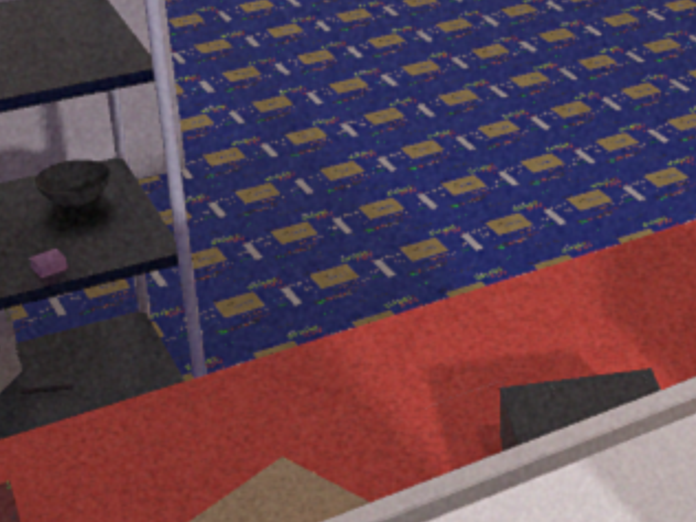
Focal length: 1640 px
### The spot at (322, 450) — depth?
106.5 cm

### Need depth of the spot at (536, 133) from the camera.
293.5 cm

### Give me the direct distance from the spot at (252, 501) to the spot at (322, 450).
10.8 cm

### Depth-wise, which is further back, the spot at (161, 476) or the spot at (518, 212)?
The spot at (518, 212)

### Could you check which is nearer to the camera, the spot at (690, 153) or the spot at (78, 441)?
The spot at (78, 441)

### how far away is the spot at (161, 476) from the spot at (690, 153)
194.4 cm

### Using depth, how far is the spot at (518, 212) from the spot at (78, 441)?
167.3 cm

### Estimate the camera's range to the spot at (252, 501).
96.6 cm

